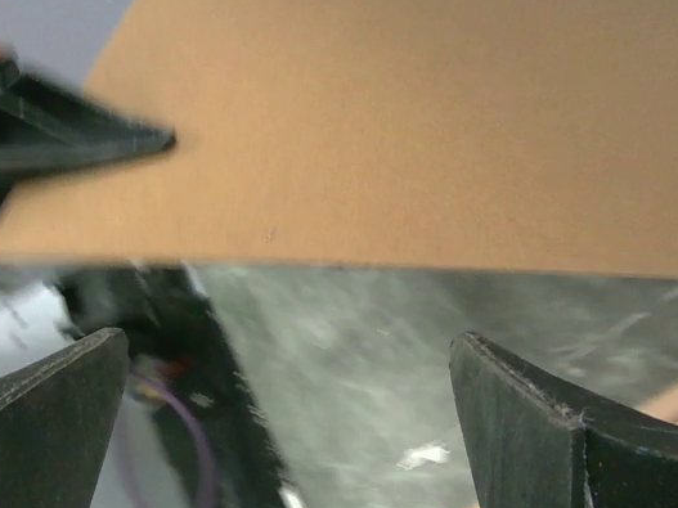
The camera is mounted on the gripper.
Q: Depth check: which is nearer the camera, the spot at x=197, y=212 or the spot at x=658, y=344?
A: The spot at x=197, y=212.
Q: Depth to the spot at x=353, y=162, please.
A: 9.6 inches.
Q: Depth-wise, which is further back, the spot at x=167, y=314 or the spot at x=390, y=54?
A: The spot at x=167, y=314.
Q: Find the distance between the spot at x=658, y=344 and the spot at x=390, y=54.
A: 10.7 inches.
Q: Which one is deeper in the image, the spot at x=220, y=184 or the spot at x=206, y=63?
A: The spot at x=206, y=63.
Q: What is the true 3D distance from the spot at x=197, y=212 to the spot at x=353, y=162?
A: 2.8 inches.
